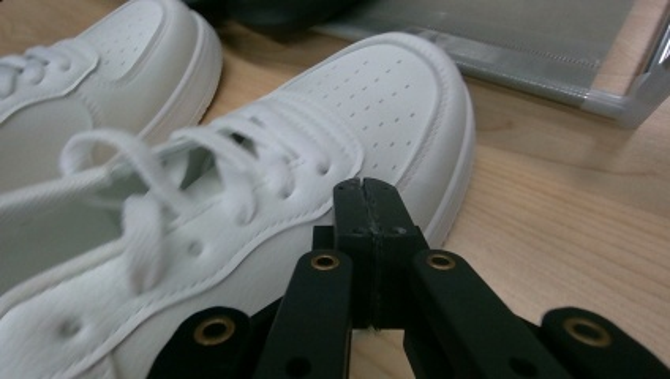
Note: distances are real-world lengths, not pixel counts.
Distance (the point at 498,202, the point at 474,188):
1.3 centimetres
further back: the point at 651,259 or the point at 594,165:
the point at 594,165
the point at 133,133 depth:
20.4 centimetres
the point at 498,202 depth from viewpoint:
16.9 centimetres
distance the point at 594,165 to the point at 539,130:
3.1 centimetres
